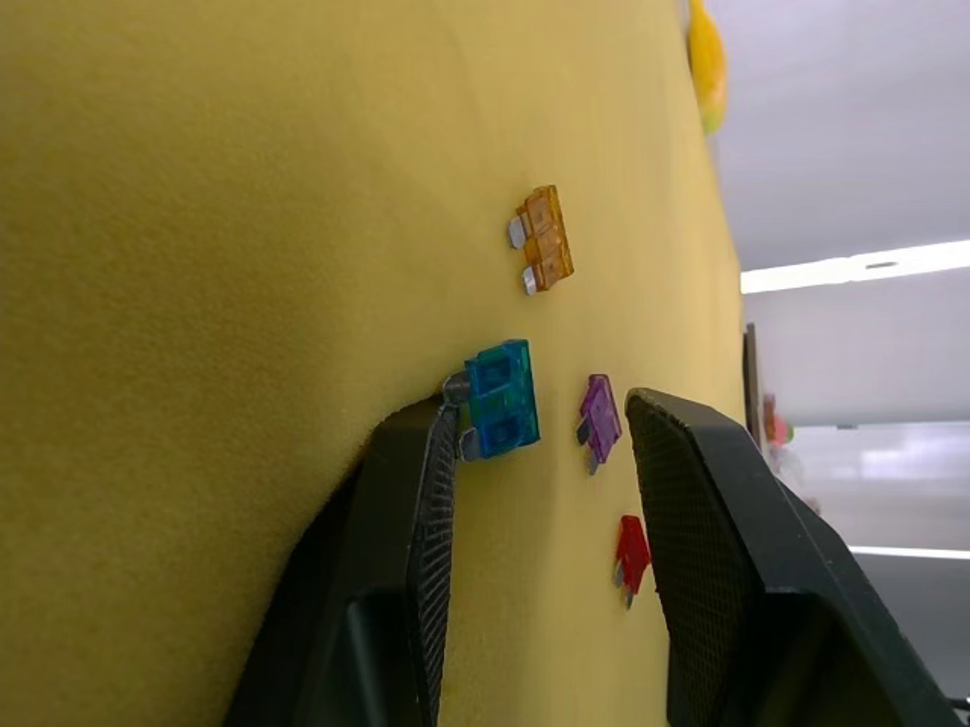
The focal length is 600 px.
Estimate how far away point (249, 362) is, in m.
0.062
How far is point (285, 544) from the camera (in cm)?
6.4
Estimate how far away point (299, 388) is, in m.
0.068
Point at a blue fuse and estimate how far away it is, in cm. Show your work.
Pixel: (500, 397)
Edges: (480, 352), (509, 451)
Size in pixels = sqrt((509 - 480)^2 + (451 - 352)^2) = 103 px
True size ≈ 1.7 cm
Depth = focal length * true size / size in pixels = 600 * 1.7 / 103 = 9.9 cm
